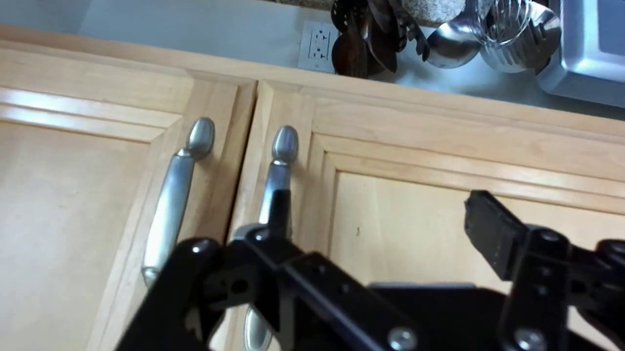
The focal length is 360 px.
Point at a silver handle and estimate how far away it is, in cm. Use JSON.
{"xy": [177, 183], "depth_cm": 18.4}
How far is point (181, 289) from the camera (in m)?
0.09
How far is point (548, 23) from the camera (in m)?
0.49
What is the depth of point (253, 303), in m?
0.12
